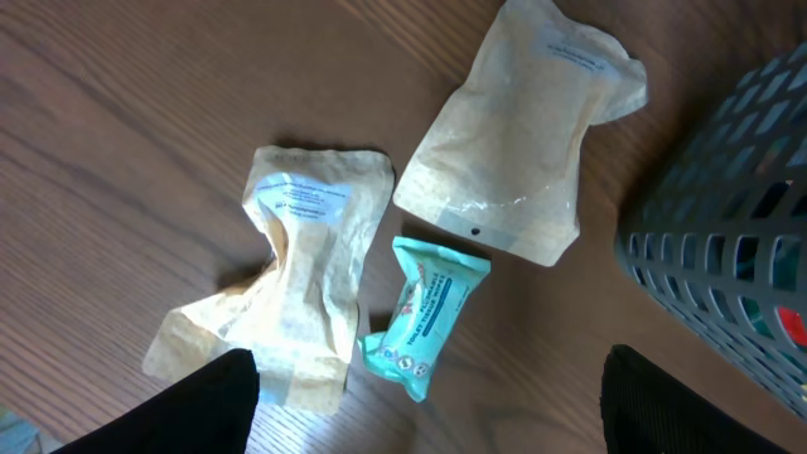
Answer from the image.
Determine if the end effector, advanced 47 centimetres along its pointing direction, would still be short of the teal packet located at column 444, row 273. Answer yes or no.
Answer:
No.
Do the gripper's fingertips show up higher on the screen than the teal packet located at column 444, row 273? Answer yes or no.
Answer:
No.
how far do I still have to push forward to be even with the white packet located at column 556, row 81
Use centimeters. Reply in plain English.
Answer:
That'd be 26 centimetres.
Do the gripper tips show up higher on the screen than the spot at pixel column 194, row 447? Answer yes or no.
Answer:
Yes.
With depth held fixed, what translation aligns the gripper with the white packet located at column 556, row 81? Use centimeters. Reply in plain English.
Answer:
You'd go 12 centimetres to the right and 3 centimetres up.
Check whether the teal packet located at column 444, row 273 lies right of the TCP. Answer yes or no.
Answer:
Yes.
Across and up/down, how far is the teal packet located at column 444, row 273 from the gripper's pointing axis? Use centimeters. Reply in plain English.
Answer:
In the gripper frame, pointing the fingers straight at the teal packet located at column 444, row 273 calls for a shift of 3 centimetres to the right and 10 centimetres down.
